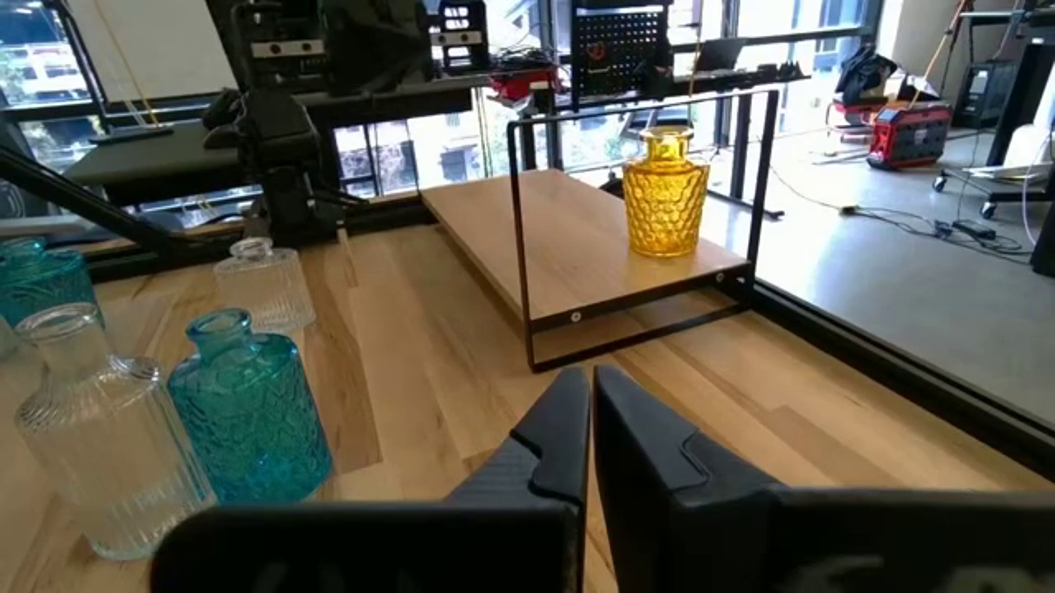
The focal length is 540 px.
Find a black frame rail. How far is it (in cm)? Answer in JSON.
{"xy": [734, 279], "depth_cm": 47.1}
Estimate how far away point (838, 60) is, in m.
4.60
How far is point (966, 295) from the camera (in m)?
2.18
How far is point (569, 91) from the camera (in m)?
2.49
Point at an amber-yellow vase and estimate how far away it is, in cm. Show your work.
Location: (665, 180)
Endpoints: (666, 127), (666, 256)
Apparent size = 256 − 127 = 129 px
True size ≈ 10.5 cm
Distance from the camera = focal length × true size ÷ apparent size = 540 × 10.5 ÷ 129 = 44.0 cm
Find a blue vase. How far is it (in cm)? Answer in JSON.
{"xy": [239, 392], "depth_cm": 26.3}
